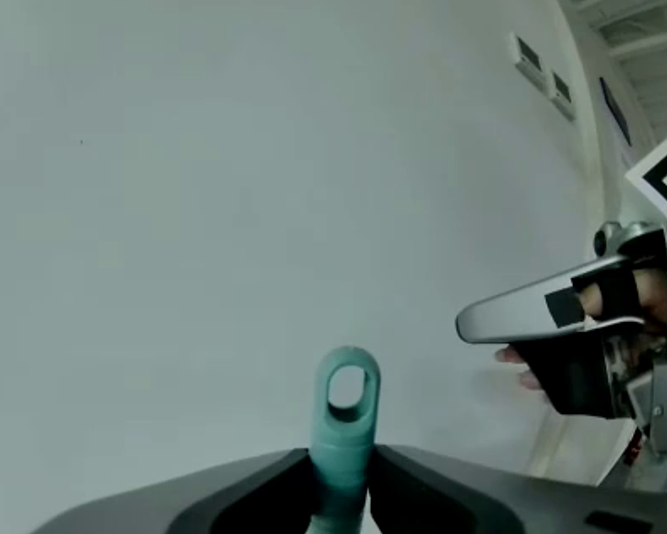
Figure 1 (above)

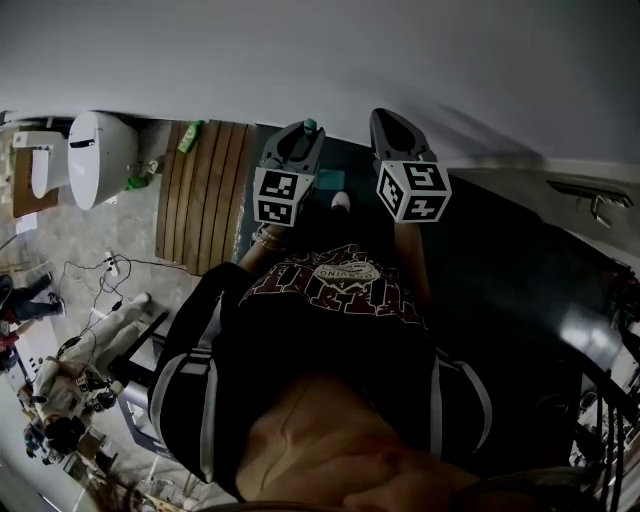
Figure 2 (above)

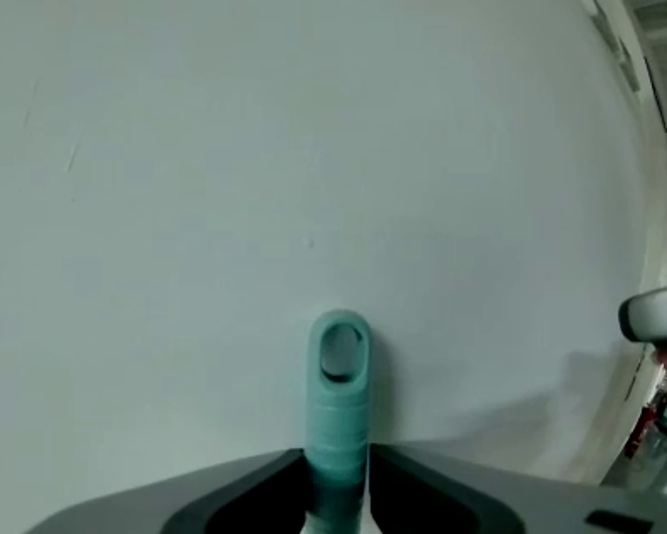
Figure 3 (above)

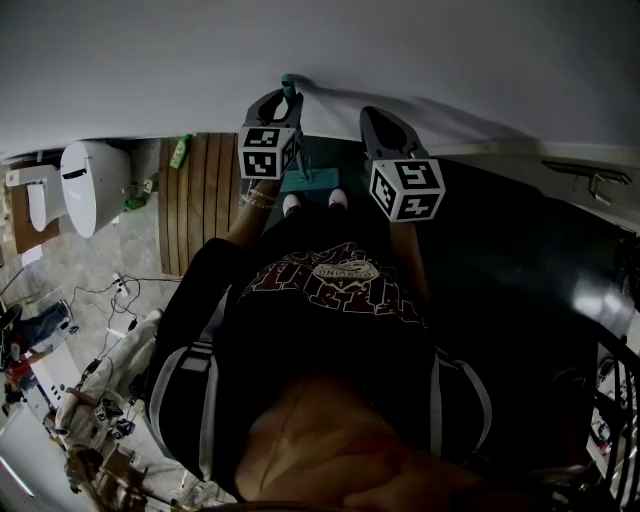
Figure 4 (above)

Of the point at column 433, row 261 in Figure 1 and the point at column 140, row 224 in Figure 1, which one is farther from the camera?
point at column 433, row 261 in Figure 1
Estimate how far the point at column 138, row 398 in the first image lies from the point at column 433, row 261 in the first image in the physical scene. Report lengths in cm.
29.5
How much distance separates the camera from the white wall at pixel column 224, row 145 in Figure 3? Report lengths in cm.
7.2
